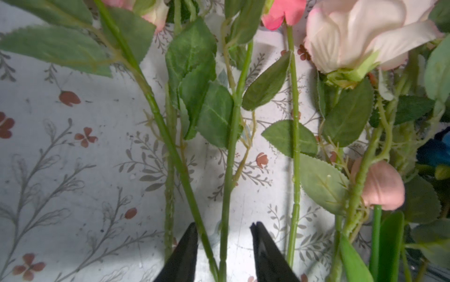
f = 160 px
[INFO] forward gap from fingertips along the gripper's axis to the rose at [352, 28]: 7.2 cm
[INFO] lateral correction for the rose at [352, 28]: right
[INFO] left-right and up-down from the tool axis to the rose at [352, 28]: 9.1 cm to the right, then 10.4 cm up
